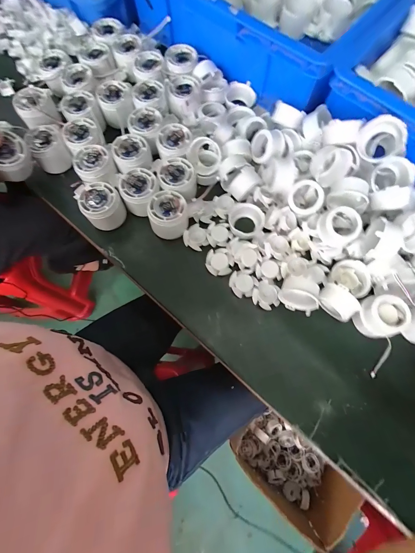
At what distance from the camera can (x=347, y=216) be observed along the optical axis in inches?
14.59

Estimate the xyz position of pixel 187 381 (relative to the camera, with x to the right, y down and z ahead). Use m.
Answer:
(-0.043, 0.226, 0.569)

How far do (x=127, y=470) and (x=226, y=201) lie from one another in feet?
1.217

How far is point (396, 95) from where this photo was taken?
13.53 inches

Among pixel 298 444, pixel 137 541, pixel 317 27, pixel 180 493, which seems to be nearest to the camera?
pixel 137 541

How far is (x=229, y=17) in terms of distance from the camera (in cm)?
38.8

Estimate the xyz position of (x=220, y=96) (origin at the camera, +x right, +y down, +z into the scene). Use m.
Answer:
(0.023, -0.322, 0.473)

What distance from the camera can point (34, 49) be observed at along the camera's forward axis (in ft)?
1.669

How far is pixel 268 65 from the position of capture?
0.427 m

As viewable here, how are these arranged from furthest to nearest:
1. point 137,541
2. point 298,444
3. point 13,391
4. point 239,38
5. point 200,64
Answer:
point 298,444 → point 200,64 → point 239,38 → point 13,391 → point 137,541

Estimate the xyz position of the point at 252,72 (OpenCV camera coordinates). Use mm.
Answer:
(77, -350, 453)

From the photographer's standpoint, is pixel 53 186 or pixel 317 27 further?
pixel 317 27

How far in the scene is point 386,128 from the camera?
14.02 inches

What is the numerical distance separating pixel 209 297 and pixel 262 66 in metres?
0.388

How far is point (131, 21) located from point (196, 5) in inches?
8.00

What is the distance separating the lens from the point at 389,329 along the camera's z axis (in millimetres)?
346

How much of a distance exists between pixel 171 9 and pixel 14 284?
2.446 ft

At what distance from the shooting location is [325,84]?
0.396m

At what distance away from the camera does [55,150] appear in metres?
0.411

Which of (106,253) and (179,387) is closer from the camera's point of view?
(106,253)

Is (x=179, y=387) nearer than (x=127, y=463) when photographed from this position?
No

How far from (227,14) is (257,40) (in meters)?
0.054
